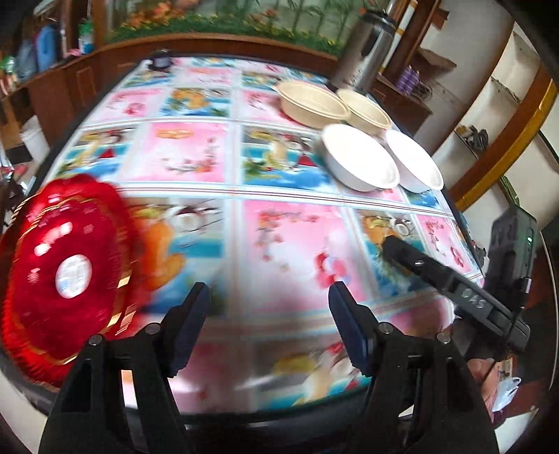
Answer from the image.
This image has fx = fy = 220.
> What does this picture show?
Black gripper fingers reach over a table with a colorful patchwork-print covering, where four pale bowls, a shiny red round container and a tall metal jug are set out.
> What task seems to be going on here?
The gripper may be about to pick up or move the bowls on the table, though it isn't holding anything yet.
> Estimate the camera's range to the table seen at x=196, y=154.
~25.7 cm
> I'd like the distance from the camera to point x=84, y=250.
~15.3 cm
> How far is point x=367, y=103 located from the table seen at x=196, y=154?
~43.7 cm
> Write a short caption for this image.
A gripper above a brightly patterned table with pale bowls and a red container.
